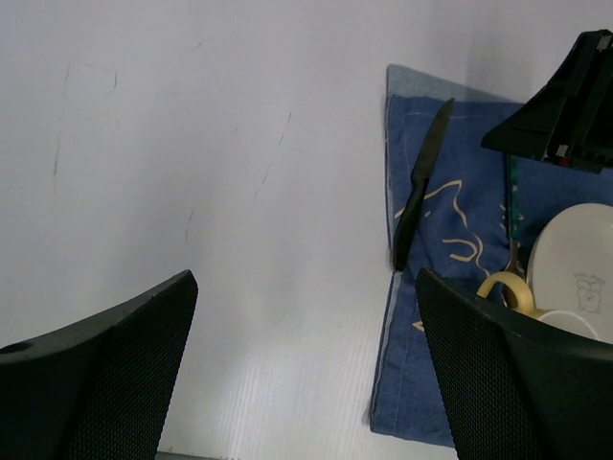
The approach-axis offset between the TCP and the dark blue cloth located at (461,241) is 14.4 cm.
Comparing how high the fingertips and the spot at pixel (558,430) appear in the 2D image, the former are higher.
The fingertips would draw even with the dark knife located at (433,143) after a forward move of 24.2 cm.
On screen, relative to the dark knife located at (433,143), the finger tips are lower.
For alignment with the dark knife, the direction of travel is right.
